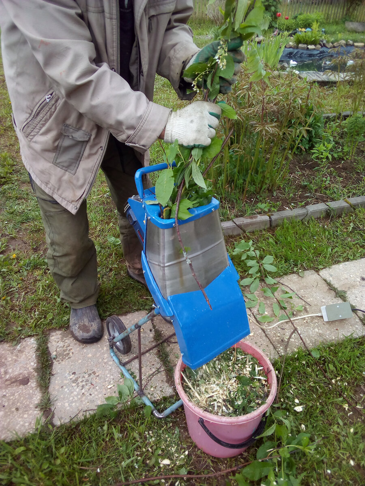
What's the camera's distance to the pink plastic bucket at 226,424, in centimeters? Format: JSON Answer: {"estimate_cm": 114.8}
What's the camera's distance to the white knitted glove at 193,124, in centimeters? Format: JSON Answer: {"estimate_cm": 113.5}
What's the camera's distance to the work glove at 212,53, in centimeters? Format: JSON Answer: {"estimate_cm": 111.2}
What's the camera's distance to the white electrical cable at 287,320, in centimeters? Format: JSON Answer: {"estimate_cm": 169.9}
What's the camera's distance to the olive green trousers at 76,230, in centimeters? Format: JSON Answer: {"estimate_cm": 149.3}
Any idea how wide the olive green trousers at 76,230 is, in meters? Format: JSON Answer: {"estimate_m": 0.420}
